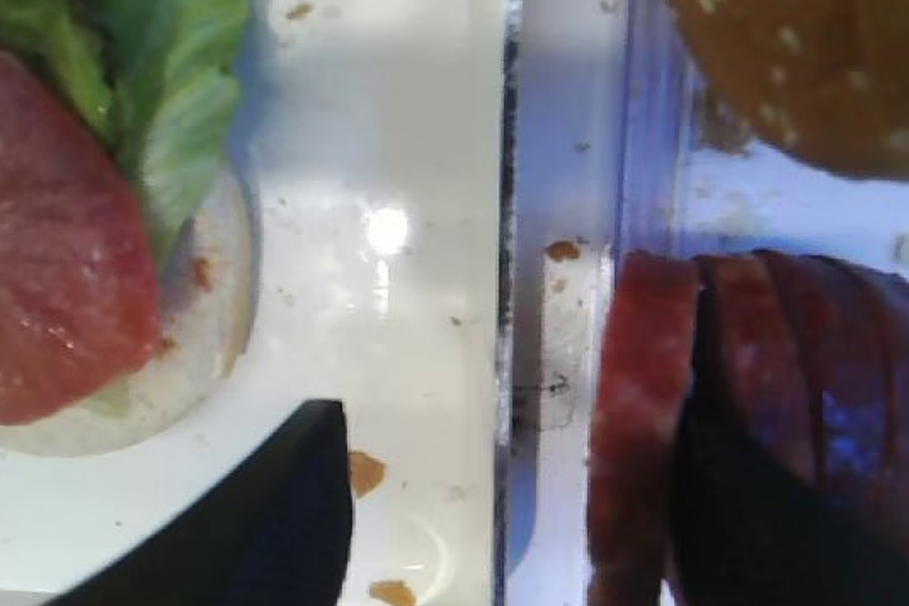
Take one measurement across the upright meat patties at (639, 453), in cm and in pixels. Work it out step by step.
Actual size ≈ 1.1 cm
Edges: (591, 447), (671, 457)
Apparent size = √((671 − 591)² + (457 − 447)²) = 81 px
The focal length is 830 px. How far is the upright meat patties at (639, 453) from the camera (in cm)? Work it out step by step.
Distance = focal length × actual size / apparent size = 830 × 1.1 / 81 = 11.3 cm
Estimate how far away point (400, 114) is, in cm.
16.2
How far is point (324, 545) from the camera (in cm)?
10.5
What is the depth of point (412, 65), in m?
0.16
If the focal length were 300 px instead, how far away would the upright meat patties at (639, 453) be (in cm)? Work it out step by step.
Distance = focal length × actual size / apparent size = 300 × 1.1 / 81 = 4.1 cm
